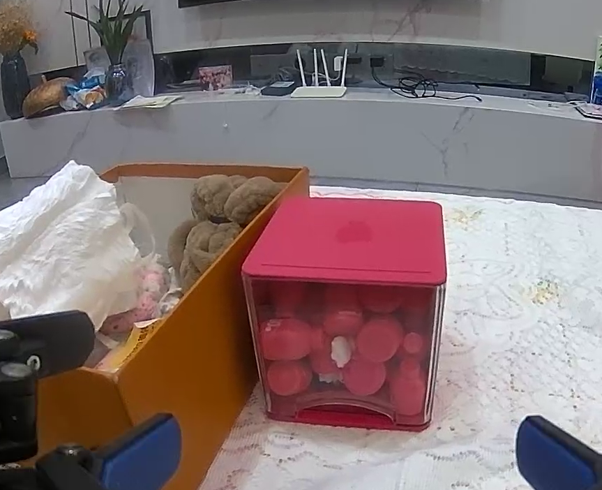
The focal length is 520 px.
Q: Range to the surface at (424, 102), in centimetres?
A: ~167.5 cm
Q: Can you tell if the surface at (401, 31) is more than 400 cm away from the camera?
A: no
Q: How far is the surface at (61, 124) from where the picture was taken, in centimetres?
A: ~212.3 cm
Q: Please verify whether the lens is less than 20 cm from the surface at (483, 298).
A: no
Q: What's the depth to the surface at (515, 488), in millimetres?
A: ~272 mm
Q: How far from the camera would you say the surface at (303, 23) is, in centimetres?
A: ~190.2 cm
